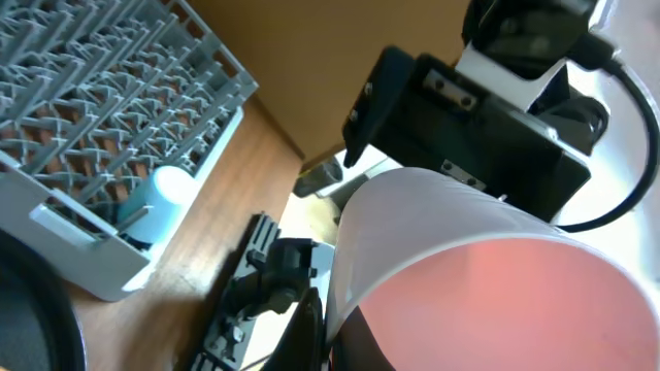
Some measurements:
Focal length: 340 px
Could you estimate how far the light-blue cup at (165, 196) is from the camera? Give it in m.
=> 0.390
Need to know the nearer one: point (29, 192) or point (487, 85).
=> point (487, 85)
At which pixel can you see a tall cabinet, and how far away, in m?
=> Not in the image.
